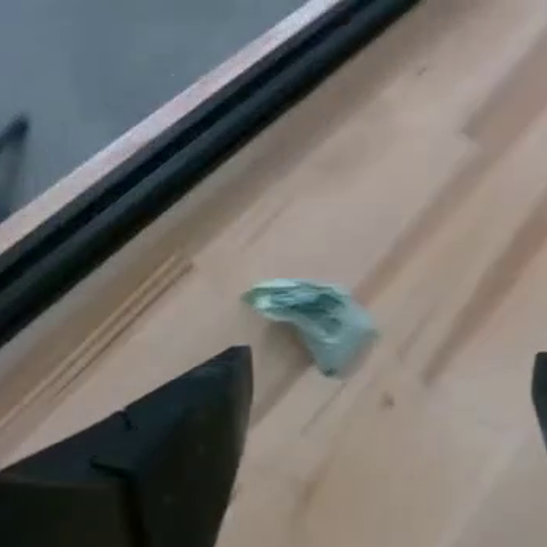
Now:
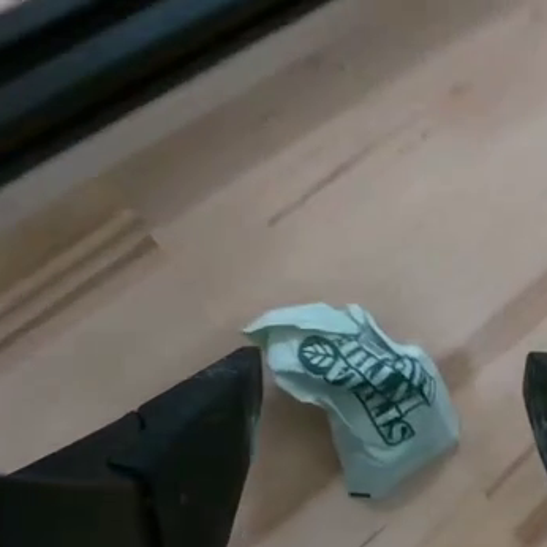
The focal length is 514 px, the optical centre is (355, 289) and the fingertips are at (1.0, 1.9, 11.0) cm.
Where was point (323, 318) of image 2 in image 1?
[282, 283]
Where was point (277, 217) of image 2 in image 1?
[250, 241]
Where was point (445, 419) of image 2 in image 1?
[365, 321]
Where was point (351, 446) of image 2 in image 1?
[313, 340]
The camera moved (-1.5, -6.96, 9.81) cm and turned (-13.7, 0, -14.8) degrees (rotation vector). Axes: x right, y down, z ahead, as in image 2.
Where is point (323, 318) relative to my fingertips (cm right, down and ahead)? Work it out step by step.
In image 1: (282, 283)
Lens distortion: small
With the camera's turn undone = (282, 283) rotated by (13.7, 0, 14.8) degrees = (300, 139)
Disparity in y = 139 - 318 = -179 px
Pixels from centre = 139 - 289 = -150 px
Depth = (focal length * move down - pixels from centre * move ahead) / disparity = (514 * (-6.96) - (-150) * 9.81) / (-179) = (-3577.44 - (-1471.5)) / (-179) = -2105.94 / (-179) = 11.8 cm
Right of the camera = (x - centre x) * depth / focal length = (323 - 355) * 11.8 / 514 = -0.7 cm
Down from the camera = (y - centre y) * depth / focal length = (318 - 289) * 11.8 / 514 = 0.7 cm
Offset = (right, down, depth) - fingertips = (-0.7, 0.7, 11.8) - (1.0, 1.9, 11.0) = (-1.7, -1.2, 0.8) cm
Would the fingertips close on that exact spot? maybe
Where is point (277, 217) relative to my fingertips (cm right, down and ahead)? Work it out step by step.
In image 1: (250, 241)
Lens distortion: small
With the camera's turn undone = (250, 241) rotated by (13.7, 0, 14.8) degrees = (277, 86)
Disparity in y = 86 - 217 = -131 px
Pixels from centre = 86 - 289 = -203 px
Depth = (focal length * move down - pixels from centre * move ahead) / disparity = (514 * (-6.96) - (-203) * 9.81) / (-131) = (-3577.44 - (-1991.43)) / (-131) = -1586.01 / (-131) = 12.1 cm
Right of the camera = (x - centre x) * depth / focal length = (277 - 355) * 12.1 / 514 = -1.8 cm
Down from the camera = (y - centre y) * depth / focal length = (217 - 289) * 12.1 / 514 = -1.7 cm
Offset = (right, down, depth) - fingertips = (-1.8, -1.7, 12.1) - (1.0, 1.9, 11.0) = (-2.8, -3.6, 1.1) cm
Would the fingertips close on that exact spot? no
